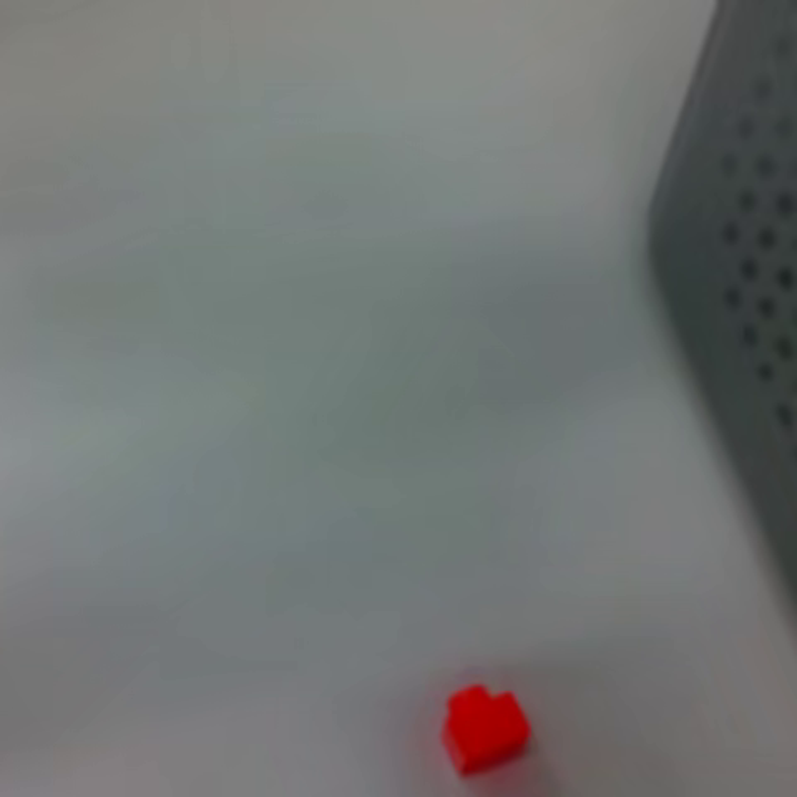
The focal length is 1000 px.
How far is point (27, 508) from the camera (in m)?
0.256
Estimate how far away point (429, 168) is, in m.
0.300
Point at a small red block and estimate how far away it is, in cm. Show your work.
Pixel: (485, 729)
Edges: (444, 745), (518, 707)
Apparent size = √((518 − 444)² + (745 − 707)²) = 83 px
Physical size ≈ 1.8 cm
Distance = focal length × physical size / apparent size = 1000 × 1.8 / 83 = 21.7 cm
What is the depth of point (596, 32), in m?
0.321
